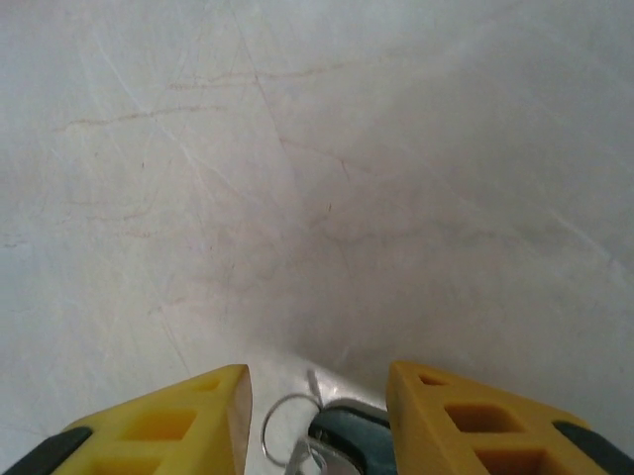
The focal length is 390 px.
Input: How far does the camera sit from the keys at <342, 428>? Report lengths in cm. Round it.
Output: 10 centimeters
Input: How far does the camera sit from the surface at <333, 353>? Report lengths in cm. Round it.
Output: 10 centimeters
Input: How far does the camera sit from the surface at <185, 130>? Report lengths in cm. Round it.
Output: 11 centimeters
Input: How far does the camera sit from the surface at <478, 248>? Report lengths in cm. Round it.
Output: 8 centimeters
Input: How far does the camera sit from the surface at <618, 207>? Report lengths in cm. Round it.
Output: 7 centimeters
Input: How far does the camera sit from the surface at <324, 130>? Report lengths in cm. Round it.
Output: 9 centimeters
